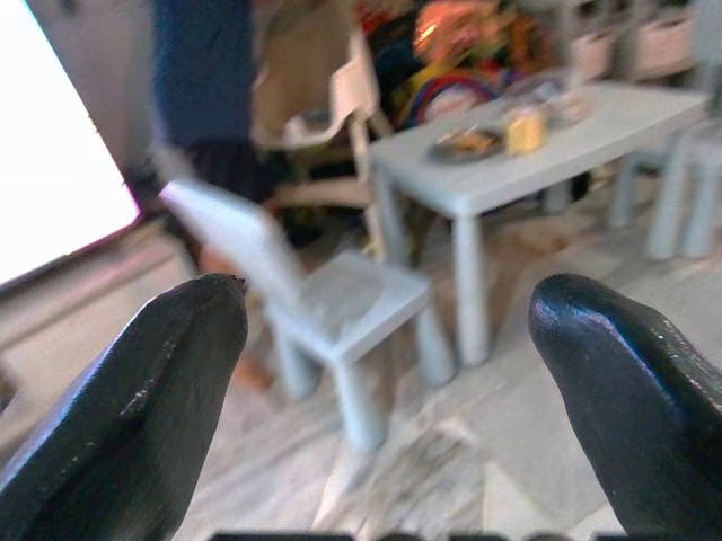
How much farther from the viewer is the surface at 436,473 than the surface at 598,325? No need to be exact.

33 inches

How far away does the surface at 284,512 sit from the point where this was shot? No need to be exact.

36 inches

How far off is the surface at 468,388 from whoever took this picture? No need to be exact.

41 inches

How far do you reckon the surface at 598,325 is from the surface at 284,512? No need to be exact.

38 inches

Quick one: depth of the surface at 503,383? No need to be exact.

41 inches

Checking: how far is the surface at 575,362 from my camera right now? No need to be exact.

3 inches

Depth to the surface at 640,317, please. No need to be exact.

3 inches

